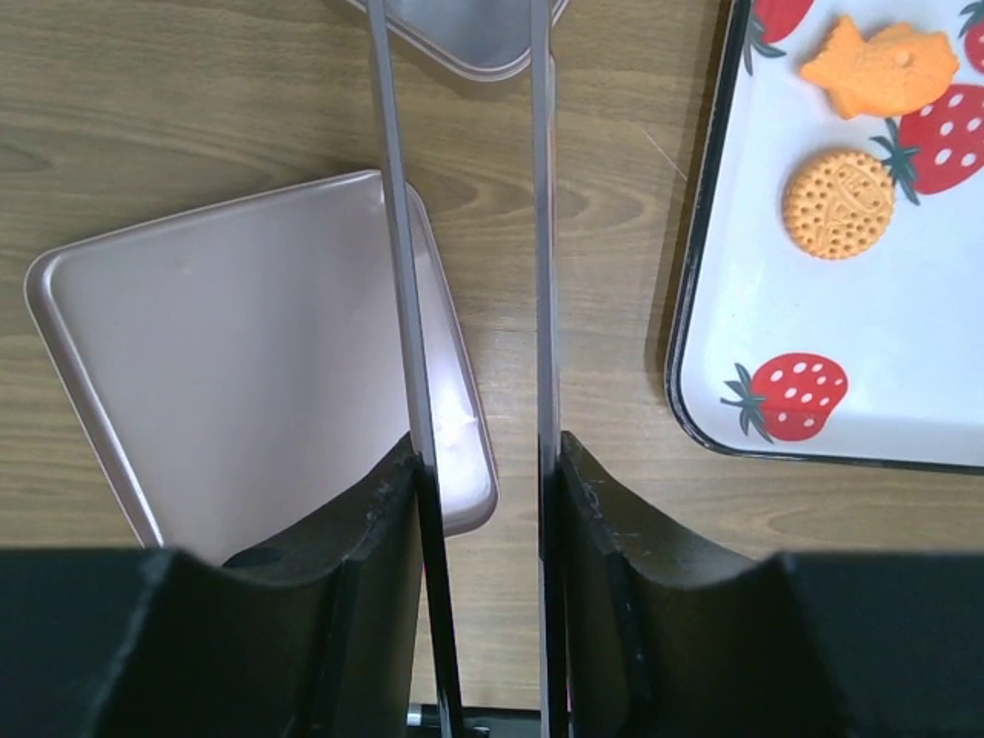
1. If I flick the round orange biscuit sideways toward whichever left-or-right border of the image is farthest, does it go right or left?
left
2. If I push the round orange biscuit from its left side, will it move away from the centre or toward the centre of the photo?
away from the centre
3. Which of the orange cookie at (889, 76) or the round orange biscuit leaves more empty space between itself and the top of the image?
the round orange biscuit
